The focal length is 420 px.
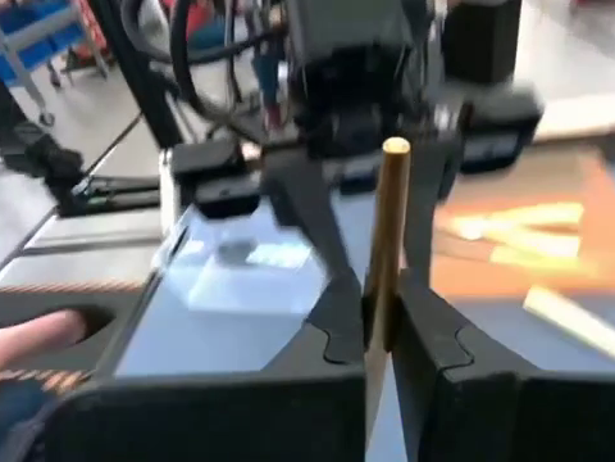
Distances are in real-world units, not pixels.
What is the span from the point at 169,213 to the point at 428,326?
62.3cm

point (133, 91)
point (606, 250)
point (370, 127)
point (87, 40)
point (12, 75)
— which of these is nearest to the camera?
point (370, 127)

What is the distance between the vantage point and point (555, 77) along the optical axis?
8.905 feet

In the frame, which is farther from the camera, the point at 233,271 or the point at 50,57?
the point at 50,57

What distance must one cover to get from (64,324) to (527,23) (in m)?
4.242

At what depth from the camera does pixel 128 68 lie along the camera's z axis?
1.918 ft

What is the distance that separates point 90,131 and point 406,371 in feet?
12.146

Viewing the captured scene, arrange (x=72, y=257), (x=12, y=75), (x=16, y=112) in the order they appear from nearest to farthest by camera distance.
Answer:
(x=16, y=112) → (x=72, y=257) → (x=12, y=75)

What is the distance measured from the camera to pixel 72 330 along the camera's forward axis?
725mm

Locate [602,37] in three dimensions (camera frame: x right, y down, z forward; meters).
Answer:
(2.267, -1.479, 3.045)

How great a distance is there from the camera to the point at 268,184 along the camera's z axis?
20.8cm

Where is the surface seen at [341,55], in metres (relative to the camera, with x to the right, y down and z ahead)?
(0.014, -0.072, 0.171)

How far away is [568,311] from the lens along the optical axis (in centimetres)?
41.6

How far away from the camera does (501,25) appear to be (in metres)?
2.451

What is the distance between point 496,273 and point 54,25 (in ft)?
14.198

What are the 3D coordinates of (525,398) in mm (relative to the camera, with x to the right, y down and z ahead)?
(21, 16, 38)

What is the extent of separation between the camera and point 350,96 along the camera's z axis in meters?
0.200

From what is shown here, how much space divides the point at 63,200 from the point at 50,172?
0.177 ft

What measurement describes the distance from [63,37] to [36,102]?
2.325 ft

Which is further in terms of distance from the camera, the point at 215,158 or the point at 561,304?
the point at 561,304

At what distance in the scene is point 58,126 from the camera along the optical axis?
3526mm

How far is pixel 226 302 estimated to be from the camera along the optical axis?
52.6 centimetres

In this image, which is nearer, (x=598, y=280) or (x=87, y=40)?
(x=598, y=280)
